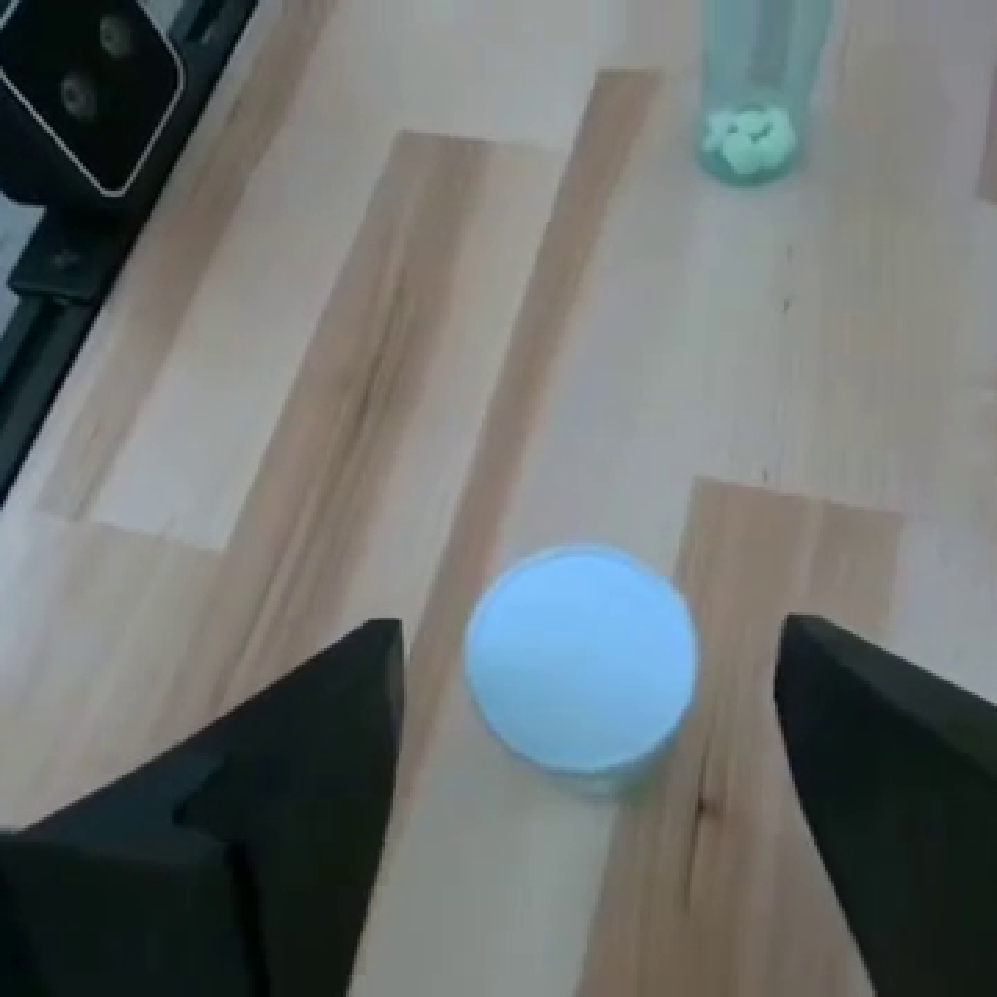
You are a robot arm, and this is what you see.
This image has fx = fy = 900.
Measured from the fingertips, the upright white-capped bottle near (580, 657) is 9 millimeters away.
